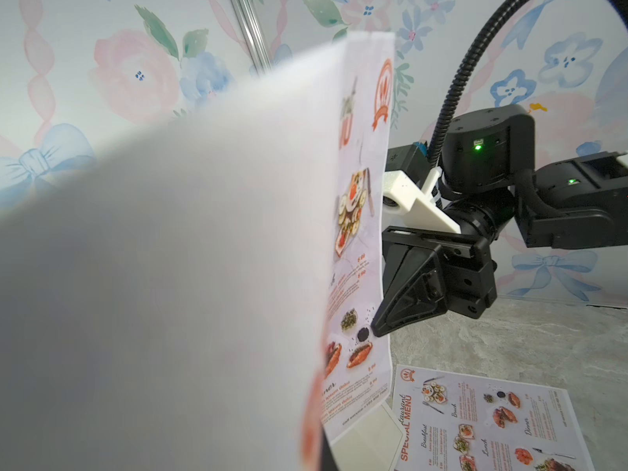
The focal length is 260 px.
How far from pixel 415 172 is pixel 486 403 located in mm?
546

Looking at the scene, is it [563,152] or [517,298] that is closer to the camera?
[563,152]

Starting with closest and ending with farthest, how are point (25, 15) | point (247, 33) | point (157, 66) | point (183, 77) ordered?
1. point (25, 15)
2. point (157, 66)
3. point (183, 77)
4. point (247, 33)

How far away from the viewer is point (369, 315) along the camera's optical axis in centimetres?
22.5

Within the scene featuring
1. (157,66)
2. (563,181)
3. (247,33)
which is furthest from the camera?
(247,33)

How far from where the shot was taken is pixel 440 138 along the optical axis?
0.722ft

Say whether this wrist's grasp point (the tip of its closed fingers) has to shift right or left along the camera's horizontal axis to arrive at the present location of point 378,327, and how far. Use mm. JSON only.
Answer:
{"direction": "right", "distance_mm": 61}

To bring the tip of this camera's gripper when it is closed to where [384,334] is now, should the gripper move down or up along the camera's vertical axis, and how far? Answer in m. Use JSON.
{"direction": "down", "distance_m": 0.028}

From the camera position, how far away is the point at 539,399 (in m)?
0.521

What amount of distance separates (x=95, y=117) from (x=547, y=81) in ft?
2.465

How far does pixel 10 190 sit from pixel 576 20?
83.6 centimetres

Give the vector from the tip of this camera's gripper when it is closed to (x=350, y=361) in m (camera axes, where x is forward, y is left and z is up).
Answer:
(0.126, -0.036, -0.046)

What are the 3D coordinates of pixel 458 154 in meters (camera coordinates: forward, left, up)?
(0.244, -0.127, 0.067)

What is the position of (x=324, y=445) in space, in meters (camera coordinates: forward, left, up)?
(0.065, -0.002, -0.049)

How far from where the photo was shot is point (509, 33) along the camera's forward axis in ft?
1.572

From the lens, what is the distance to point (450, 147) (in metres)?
0.245

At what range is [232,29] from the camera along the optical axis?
60.3 cm

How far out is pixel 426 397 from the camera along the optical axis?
577 mm

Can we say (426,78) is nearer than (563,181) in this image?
No

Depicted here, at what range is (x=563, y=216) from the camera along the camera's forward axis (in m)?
0.244

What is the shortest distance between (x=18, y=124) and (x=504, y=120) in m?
0.544

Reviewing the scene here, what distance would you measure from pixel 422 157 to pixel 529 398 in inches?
22.28

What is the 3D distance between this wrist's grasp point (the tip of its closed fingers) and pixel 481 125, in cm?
24.9

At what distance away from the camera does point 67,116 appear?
1.158ft

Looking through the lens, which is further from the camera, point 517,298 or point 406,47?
point 517,298

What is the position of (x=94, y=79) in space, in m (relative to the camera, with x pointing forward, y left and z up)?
(0.382, 0.337, 0.223)

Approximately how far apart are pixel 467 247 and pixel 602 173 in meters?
0.145
